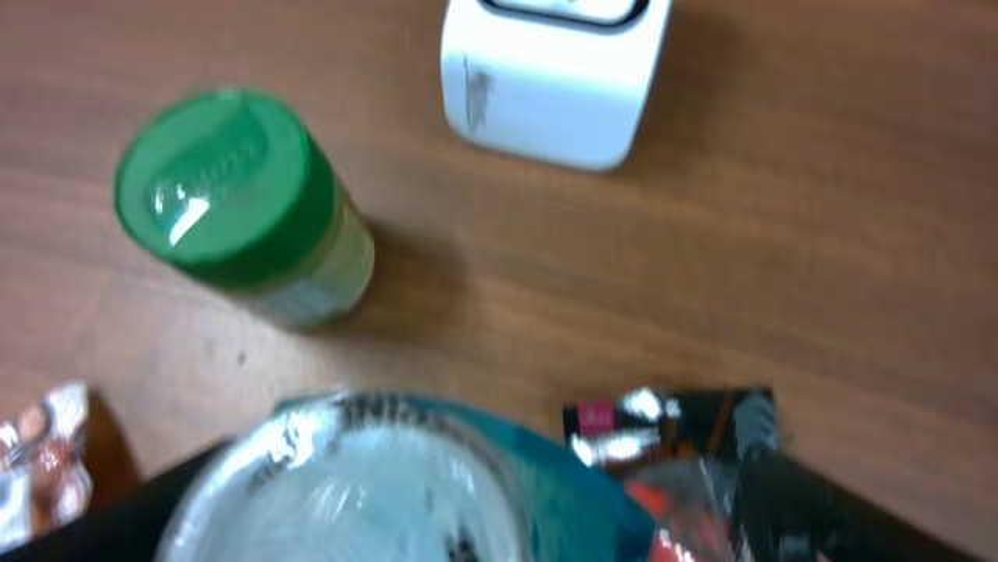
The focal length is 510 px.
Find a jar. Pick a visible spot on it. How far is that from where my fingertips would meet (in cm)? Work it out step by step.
Where the fingertips would meet: at (492, 465), depth ≈ 9.5 cm
Jar: at (234, 205), depth ≈ 15.9 cm
Forward = object depth − fingertip depth = 15.9 − 9.5 = 6.4 cm
Right of the fingertips ≈ -8.2 cm
Down from the fingertips ≈ -5.8 cm
Total distance = √(forward² + right² + down²) = √(6.4² + (-8.2)² + (-5.8)²) = 11.9 cm
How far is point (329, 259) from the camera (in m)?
0.189
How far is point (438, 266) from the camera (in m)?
0.240
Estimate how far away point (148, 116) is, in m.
0.280
